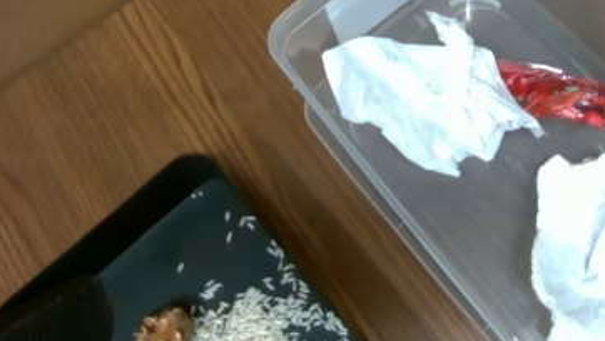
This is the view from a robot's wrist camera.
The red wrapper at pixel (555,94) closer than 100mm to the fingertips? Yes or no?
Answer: No
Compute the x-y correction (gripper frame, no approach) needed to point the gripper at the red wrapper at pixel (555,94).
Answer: Right: 124mm and down: 77mm
